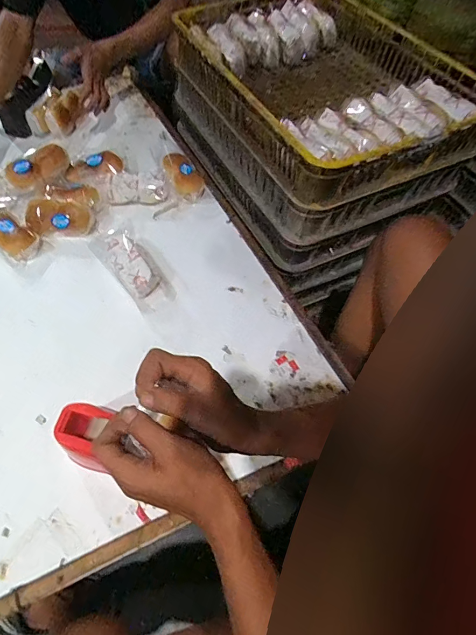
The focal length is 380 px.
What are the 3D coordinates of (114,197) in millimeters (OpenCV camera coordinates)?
(-279, -271, 819)

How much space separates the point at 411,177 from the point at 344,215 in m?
0.133

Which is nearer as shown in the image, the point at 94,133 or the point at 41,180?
the point at 41,180

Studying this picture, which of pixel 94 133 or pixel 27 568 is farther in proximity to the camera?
pixel 94 133

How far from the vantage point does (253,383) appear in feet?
2.153

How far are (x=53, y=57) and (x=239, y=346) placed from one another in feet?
4.185

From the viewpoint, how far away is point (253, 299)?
0.736 meters

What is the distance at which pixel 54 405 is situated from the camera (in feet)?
1.970

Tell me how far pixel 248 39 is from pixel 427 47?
1.227 ft

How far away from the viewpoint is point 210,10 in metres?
0.885

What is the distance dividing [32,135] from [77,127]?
4.83 inches

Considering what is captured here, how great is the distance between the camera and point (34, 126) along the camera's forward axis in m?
0.944

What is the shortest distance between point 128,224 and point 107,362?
31.7 cm

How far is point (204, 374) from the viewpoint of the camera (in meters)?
0.363

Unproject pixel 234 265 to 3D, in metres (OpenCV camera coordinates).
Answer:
(-0.011, -0.107, 0.772)

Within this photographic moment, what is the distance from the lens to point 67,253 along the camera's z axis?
2.452 feet

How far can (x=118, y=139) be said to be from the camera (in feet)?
3.165

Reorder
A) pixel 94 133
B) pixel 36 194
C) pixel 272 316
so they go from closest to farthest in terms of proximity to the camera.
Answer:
pixel 272 316 → pixel 36 194 → pixel 94 133

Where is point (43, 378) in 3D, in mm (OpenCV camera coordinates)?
(-341, 107, 625)

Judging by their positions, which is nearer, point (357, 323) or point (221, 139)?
point (357, 323)

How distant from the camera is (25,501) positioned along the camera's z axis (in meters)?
0.526

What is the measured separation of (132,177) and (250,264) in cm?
33.4

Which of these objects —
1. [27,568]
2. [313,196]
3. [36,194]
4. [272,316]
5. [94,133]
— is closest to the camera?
[27,568]
